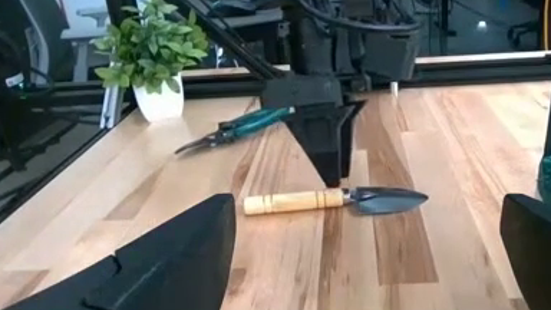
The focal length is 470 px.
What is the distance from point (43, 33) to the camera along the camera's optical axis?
2.010 meters

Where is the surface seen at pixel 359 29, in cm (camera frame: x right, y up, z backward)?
(6.5, 9.7, -34.8)

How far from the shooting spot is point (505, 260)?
337mm

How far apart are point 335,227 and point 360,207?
1.30 inches

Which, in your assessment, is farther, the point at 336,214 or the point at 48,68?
the point at 48,68

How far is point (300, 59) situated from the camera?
373mm

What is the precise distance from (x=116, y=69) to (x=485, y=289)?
0.526m

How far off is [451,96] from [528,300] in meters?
0.619

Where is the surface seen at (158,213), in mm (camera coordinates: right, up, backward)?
(-110, -55, -467)

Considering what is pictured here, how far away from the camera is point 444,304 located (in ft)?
1.011

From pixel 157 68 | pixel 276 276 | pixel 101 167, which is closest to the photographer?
pixel 276 276

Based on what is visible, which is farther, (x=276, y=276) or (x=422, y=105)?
(x=422, y=105)

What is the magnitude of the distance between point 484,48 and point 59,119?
11.982ft

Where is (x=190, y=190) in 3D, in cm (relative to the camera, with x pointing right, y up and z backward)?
(-8.7, -3.6, -50.1)

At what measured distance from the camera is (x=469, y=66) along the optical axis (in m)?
0.741

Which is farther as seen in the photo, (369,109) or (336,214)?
(369,109)

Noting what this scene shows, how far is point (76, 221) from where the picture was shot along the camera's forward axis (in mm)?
472

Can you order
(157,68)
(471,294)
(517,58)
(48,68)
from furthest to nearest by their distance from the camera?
(48,68)
(517,58)
(157,68)
(471,294)

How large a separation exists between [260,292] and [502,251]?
189mm

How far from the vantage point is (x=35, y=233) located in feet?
1.509

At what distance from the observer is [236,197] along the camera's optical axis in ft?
1.565

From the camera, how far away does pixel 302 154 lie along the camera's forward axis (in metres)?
0.550

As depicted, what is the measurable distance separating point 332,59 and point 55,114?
621mm
